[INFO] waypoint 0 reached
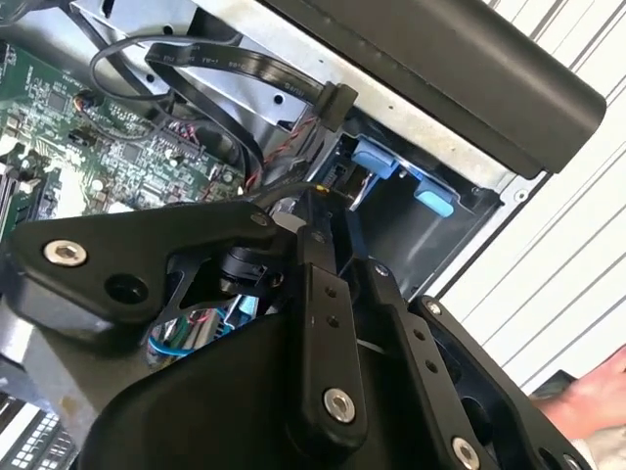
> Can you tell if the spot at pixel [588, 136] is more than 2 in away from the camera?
yes
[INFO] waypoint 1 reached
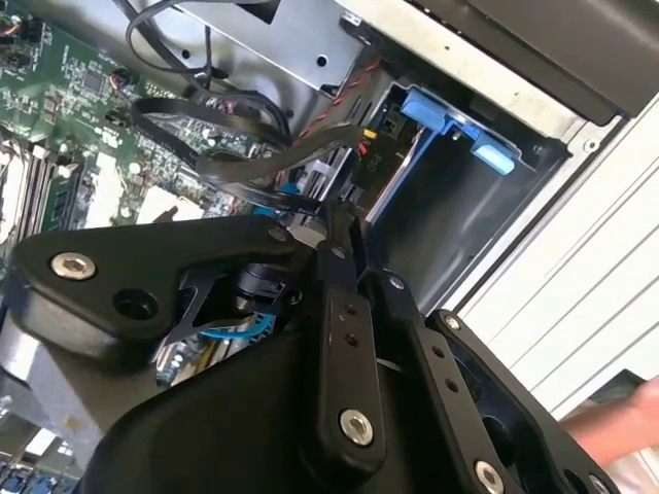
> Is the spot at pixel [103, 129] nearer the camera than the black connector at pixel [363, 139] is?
no
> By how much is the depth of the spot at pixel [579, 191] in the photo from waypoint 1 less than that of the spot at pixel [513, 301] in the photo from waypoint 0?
2.1 in
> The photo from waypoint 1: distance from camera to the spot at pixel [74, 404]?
2.5 in
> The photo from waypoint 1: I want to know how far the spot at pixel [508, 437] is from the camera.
3.7 in
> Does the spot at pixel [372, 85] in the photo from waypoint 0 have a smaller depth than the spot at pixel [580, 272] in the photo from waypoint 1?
yes
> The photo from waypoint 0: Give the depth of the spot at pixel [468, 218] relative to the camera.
6.6 in
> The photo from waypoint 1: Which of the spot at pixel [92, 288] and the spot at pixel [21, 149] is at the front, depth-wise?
the spot at pixel [92, 288]
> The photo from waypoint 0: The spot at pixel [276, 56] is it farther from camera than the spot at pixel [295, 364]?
yes
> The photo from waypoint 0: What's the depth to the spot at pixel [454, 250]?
6.6 in
